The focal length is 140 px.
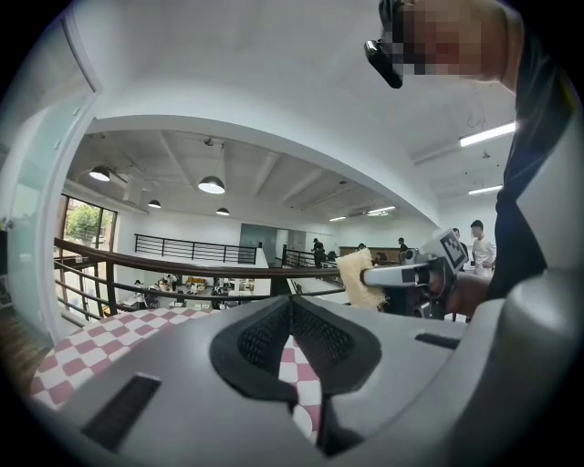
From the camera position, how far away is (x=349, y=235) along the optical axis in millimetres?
6891

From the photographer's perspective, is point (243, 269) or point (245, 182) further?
point (245, 182)

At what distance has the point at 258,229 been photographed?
6.579 meters

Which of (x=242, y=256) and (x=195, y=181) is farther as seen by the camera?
(x=242, y=256)

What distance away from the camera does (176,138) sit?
256.2 centimetres

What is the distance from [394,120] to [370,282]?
138.17 inches

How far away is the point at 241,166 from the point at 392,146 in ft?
14.066

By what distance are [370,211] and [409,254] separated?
6.421 m

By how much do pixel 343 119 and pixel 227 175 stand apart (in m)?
4.425

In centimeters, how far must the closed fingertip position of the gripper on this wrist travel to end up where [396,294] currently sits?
16.7

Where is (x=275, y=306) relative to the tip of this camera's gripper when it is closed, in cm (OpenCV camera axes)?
(-1.9, 0.3, -1.5)

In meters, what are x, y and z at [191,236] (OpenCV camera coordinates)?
(-4.547, 0.270, 5.589)

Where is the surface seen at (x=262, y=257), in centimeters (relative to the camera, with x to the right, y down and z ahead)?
(-116.5, 115.3, 578.4)

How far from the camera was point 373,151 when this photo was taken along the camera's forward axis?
180.6cm

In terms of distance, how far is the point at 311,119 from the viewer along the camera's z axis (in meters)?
1.323

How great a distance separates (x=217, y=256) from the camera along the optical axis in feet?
19.687

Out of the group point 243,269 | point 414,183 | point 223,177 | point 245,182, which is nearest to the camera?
point 243,269

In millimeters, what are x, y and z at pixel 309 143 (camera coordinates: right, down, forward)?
(204, -878, 1240)

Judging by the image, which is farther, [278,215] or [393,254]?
[278,215]

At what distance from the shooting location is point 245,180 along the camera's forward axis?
16.732 ft

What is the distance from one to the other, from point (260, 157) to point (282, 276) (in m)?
3.830

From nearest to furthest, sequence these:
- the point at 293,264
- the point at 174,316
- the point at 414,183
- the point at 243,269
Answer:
the point at 174,316 → the point at 243,269 → the point at 414,183 → the point at 293,264

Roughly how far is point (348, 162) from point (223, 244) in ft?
20.355

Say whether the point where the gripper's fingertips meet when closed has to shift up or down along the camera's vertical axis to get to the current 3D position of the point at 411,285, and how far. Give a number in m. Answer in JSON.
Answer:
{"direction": "down", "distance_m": 0.024}

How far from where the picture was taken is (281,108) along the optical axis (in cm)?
117.4

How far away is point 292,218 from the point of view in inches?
282.08

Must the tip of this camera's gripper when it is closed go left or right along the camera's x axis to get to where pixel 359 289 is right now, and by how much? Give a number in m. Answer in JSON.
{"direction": "right", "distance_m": 0.096}
